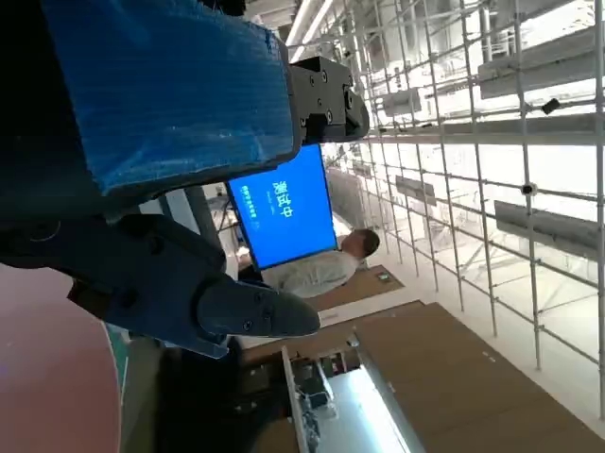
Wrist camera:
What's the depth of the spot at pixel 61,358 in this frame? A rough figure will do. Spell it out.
thirty centimetres
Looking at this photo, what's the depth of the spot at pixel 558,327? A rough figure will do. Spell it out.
two hundred eighty-six centimetres
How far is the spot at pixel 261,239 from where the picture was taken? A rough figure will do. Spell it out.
one hundred forty-three centimetres
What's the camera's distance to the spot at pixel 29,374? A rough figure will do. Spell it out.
twenty-nine centimetres
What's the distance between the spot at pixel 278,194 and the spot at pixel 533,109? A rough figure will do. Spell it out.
two hundred thirty centimetres
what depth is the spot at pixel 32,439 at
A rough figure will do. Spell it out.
twenty-eight centimetres
